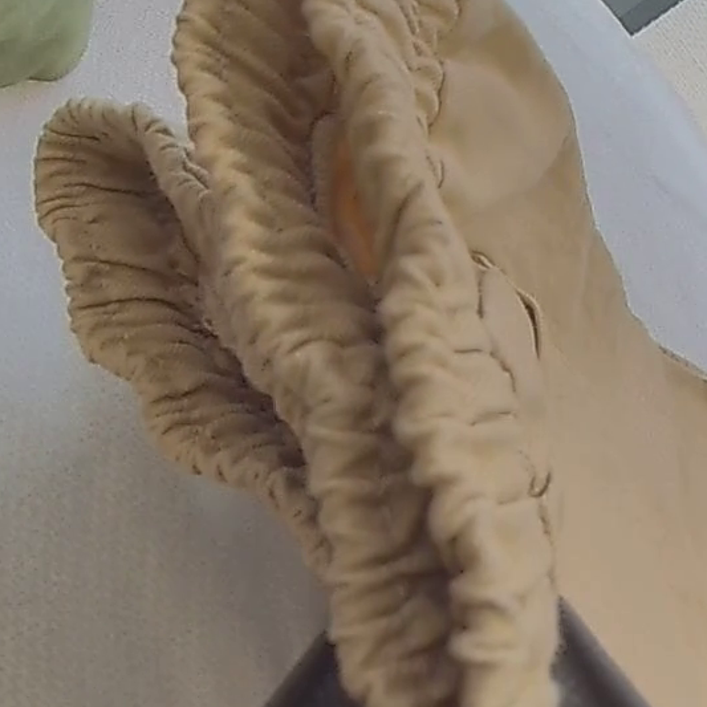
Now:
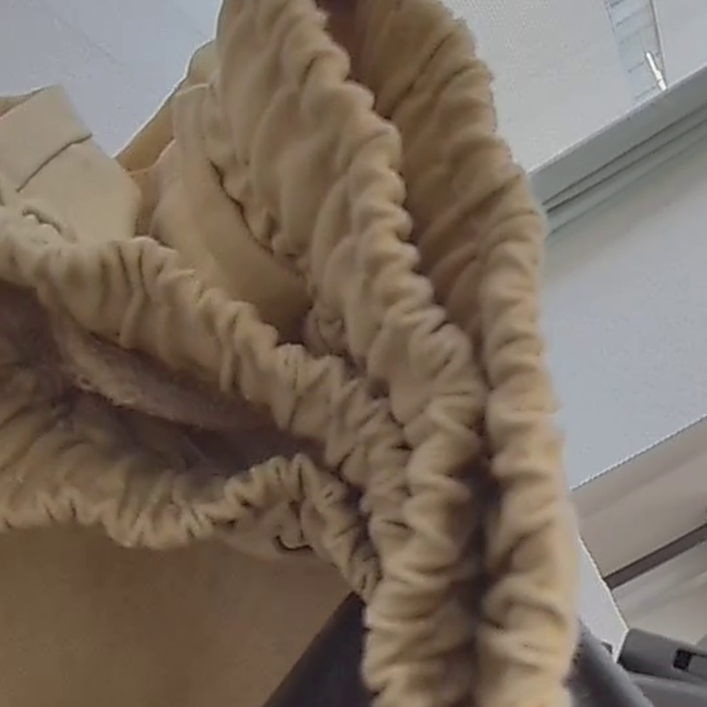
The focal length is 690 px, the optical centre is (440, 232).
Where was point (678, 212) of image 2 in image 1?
out of view
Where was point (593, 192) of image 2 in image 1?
out of view
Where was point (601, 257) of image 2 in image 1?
out of view
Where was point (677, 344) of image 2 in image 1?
out of view
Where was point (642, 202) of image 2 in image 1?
out of view
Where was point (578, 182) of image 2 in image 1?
out of view
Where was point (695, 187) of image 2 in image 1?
out of view
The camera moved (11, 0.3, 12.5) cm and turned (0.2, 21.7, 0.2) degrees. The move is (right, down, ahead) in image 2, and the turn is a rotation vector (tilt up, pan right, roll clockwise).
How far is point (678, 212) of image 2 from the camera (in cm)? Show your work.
Same point in image 1: out of view, so can't triangulate
Depth ≈ 198.5 cm
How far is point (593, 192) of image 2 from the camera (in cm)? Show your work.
Same point in image 1: out of view, so can't triangulate
Depth ≈ 200.8 cm
